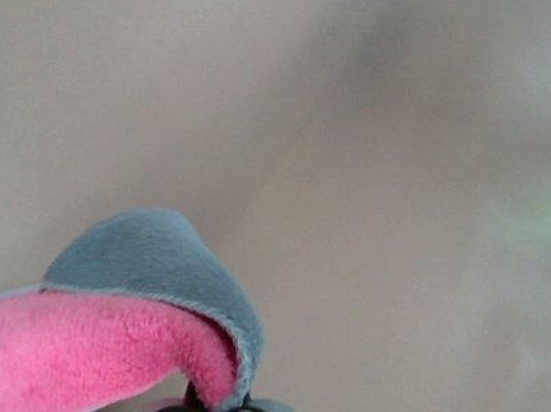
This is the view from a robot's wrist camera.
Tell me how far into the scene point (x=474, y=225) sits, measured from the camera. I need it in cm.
Approximately 65.0 cm.

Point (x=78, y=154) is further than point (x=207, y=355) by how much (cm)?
Approximately 25.4 cm.

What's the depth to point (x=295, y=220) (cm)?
Approximately 49.9 cm.

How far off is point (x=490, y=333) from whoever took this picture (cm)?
Approximately 62.7 cm.

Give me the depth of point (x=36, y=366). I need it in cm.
Approximately 15.8 cm.

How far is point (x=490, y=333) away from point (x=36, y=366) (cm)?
Approximately 57.7 cm.

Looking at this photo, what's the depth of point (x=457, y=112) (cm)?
Approximately 67.6 cm.

